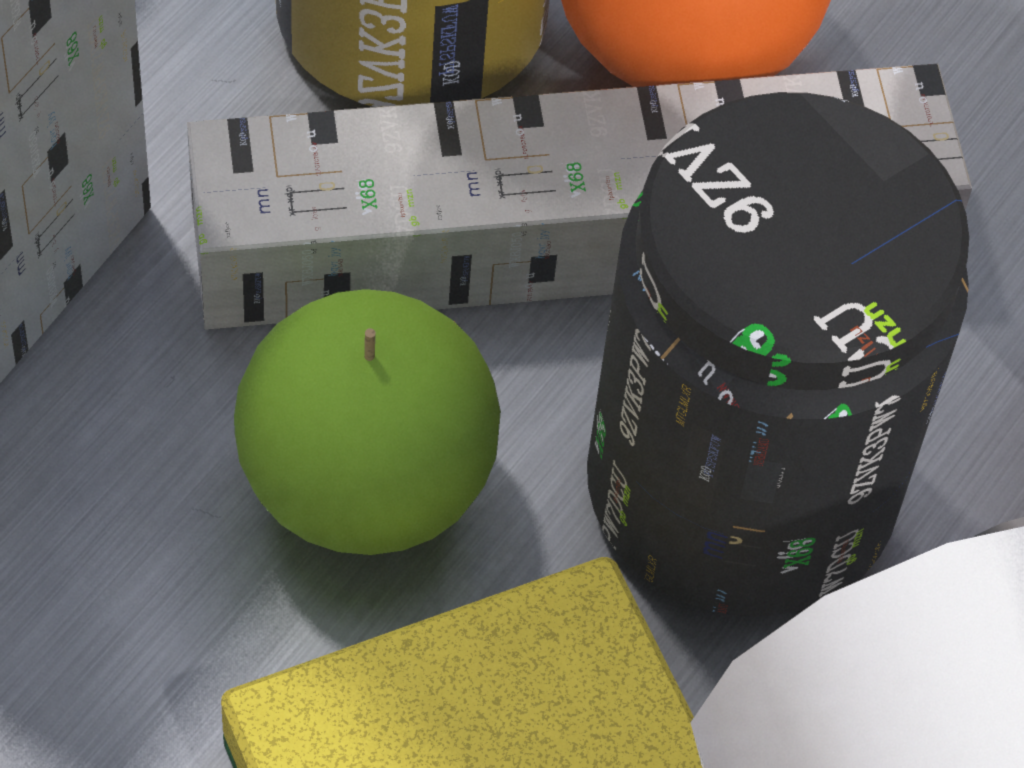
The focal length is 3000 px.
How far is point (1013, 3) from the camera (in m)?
0.854
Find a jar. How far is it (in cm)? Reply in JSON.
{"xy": [775, 350], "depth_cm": 64.5}
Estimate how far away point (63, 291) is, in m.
0.775
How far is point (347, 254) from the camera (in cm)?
76.0
